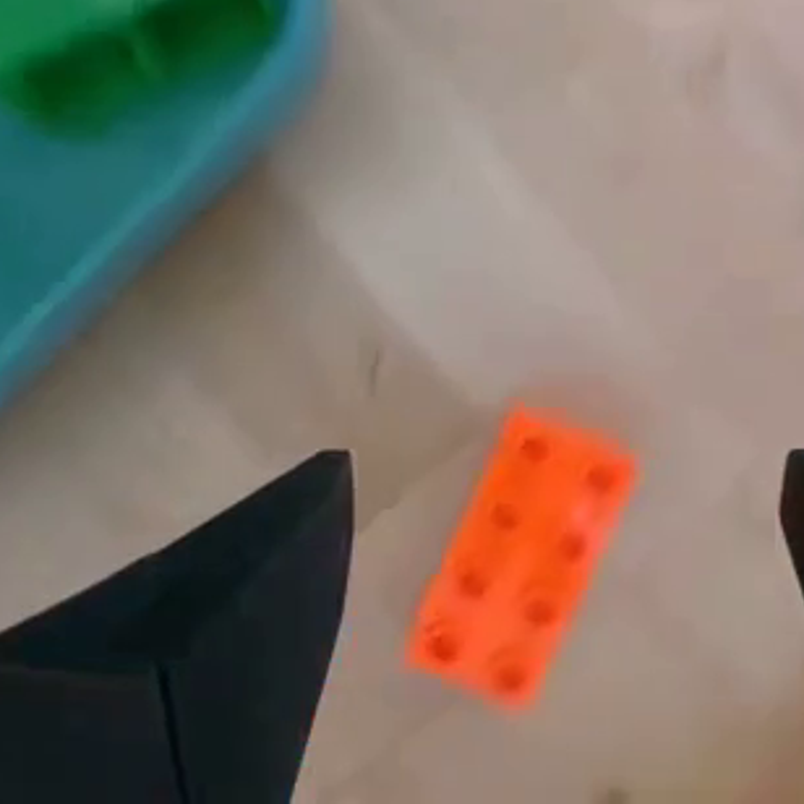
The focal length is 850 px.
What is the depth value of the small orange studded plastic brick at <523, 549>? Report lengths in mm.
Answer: 189
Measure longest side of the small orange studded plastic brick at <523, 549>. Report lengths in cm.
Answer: 6.3
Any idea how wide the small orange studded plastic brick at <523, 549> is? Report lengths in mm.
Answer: 32
